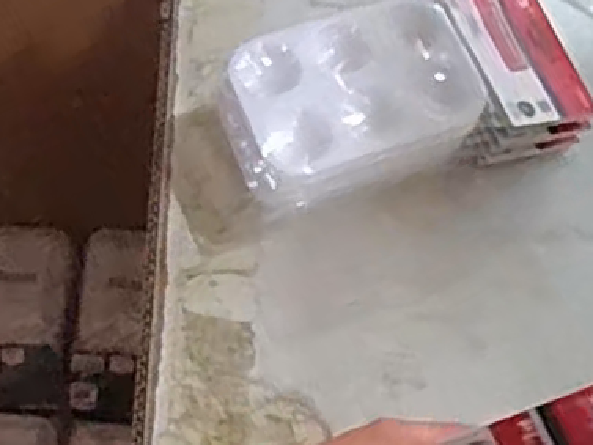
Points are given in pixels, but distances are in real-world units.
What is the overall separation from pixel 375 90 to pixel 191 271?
136mm

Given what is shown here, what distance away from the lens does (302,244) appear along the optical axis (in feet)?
1.69

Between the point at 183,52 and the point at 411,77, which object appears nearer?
the point at 411,77

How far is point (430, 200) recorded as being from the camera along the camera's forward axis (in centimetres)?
53.8

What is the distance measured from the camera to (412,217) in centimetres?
53.3

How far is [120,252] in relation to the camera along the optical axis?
0.89 m

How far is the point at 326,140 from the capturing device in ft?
1.54

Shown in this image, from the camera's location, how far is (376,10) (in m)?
0.52

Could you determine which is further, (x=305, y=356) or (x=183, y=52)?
(x=183, y=52)

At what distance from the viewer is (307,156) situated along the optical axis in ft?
1.55

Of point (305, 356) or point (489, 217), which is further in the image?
point (489, 217)

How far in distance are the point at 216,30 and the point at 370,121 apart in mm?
161

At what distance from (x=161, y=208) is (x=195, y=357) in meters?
0.10

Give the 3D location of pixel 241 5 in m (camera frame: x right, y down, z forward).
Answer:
(-0.036, -0.138, 0.603)

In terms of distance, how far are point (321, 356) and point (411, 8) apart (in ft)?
0.64

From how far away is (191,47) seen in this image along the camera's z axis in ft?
1.91

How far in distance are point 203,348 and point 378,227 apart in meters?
0.12

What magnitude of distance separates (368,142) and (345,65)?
1.78 inches

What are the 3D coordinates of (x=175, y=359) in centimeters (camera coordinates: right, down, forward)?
(-6.3, 7.2, 47.5)

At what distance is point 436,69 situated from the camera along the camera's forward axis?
1.655 ft

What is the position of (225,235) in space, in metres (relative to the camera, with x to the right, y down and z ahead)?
(-0.040, 0.007, 0.514)
